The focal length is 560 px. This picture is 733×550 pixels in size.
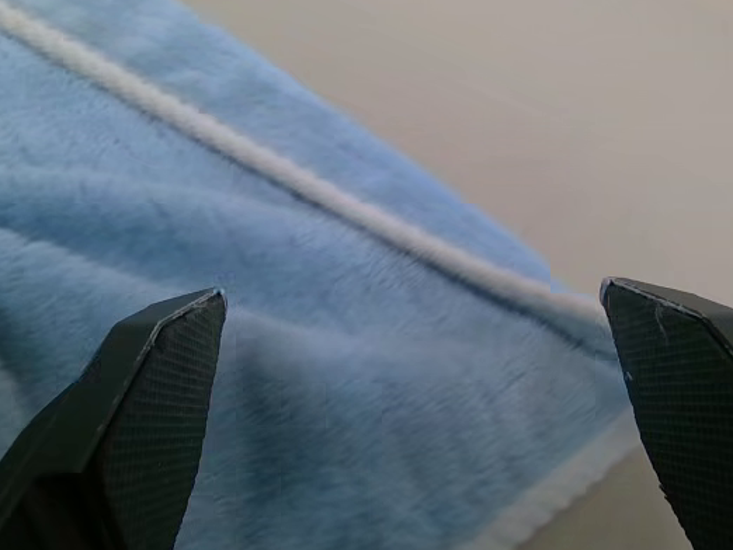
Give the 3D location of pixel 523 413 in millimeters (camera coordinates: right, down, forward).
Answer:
(31, 27, 109)

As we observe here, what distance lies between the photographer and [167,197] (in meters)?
0.12

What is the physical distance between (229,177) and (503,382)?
8.0 cm

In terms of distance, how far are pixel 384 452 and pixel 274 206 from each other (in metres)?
0.06

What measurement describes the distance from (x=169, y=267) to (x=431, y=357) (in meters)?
0.06

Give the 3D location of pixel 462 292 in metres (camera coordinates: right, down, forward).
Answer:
(0.022, 0.004, 0.124)

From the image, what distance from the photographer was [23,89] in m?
0.14

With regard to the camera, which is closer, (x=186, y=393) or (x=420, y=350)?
(x=186, y=393)

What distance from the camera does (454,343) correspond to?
0.382 feet

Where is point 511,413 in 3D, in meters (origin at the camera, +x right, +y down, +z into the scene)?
(0.028, 0.027, 0.108)

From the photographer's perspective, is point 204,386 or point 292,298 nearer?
point 204,386

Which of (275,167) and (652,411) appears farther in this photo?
(275,167)

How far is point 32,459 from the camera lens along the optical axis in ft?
0.19

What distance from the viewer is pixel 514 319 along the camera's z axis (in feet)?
0.40

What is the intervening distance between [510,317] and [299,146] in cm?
6.7

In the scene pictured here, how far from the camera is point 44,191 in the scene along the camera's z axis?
108 mm

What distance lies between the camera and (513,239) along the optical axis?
0.13 metres

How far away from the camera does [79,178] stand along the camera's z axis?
0.11 meters

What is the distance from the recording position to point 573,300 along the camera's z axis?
0.12 meters

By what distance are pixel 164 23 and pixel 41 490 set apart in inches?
5.54
